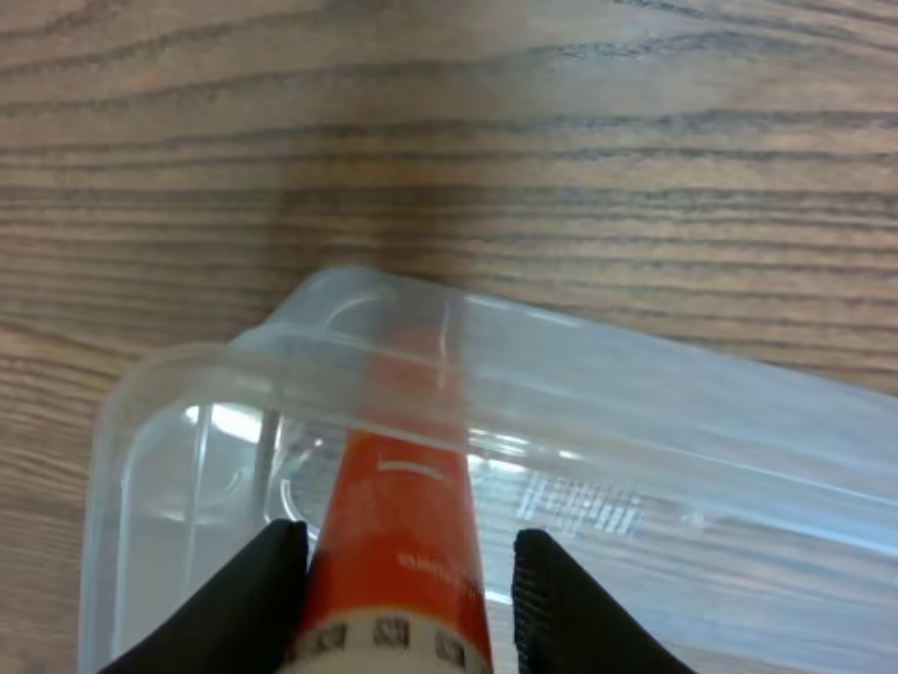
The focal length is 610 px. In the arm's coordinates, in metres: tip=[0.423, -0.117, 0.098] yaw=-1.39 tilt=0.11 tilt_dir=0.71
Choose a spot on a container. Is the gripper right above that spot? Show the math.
Container: at (771, 498)
Going straight down, the gripper lands at: (424, 329)
Gap right in the image ≈ 0.121 m
Gap up in the image ≈ -0.059 m
Image right, in the arm's axes = (cos(yaw), sin(yaw)) = (cos(-1.39), sin(-1.39)) = (0.180, -0.984)
Image up, in the arm's axes = (-sin(yaw), cos(yaw)) = (0.984, 0.180)
Move = gap right × image right + gap up × image up = 0.121 × (0.180, -0.984) + (-0.059) × (0.984, 0.180) = (-0.036, -0.130) m
Goal = tip + move = (0.423, -0.117) + (-0.036, -0.130) = (0.387, -0.247) m
Length of the move = √((-0.036)² + (-0.130)²) = 0.135 m
Lined up (within 0.02 m)? 0.135 ≥ 0.02, so no
